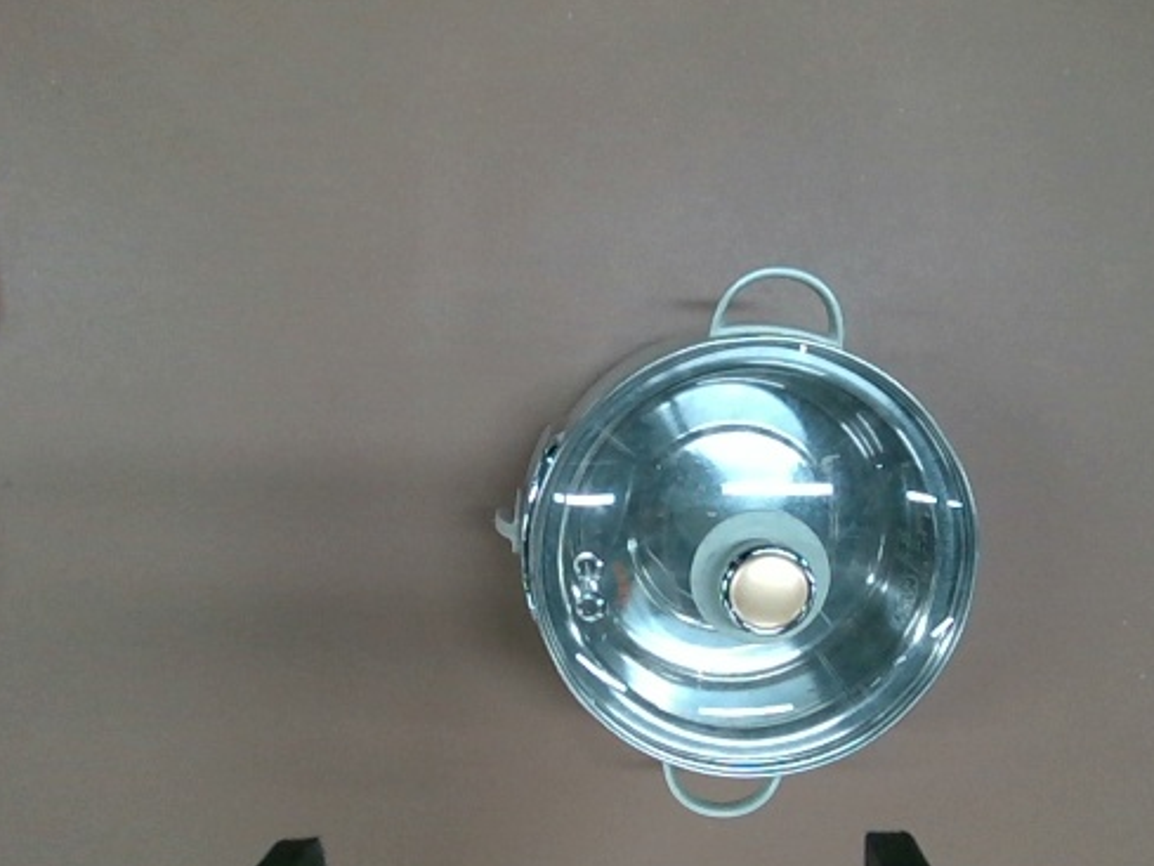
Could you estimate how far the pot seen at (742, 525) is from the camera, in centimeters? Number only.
45.5
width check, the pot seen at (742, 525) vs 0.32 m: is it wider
No.
